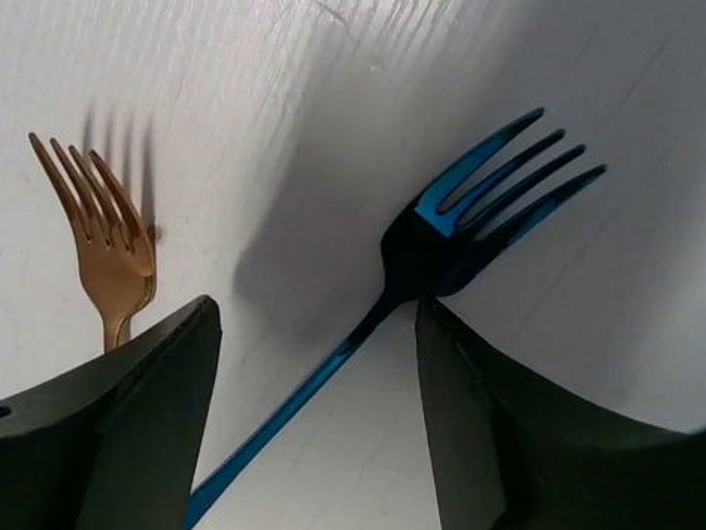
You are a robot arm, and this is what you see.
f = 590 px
**Which is the far one, the rose-gold fork located at (106, 247) or the table located at (239, 0)?**
the rose-gold fork

**Please give distance of the blue fork located at (463, 232) from the rose-gold fork located at (106, 247). Roughly is fine. Write numbers in words.**
ten centimetres

**I need the actual distance from the table located at (239, 0) to pixel (599, 423), not the on-screen one. Roughly is fine. Write numbers in words.**
eleven centimetres

**I'd like to know which is nearer the camera: pixel (399, 456) or the blue fork located at (463, 232).**
the blue fork located at (463, 232)

**Estimate how far from the lens pixel (623, 130) is. Roughly is fine. Write numbers in words.**
twelve centimetres

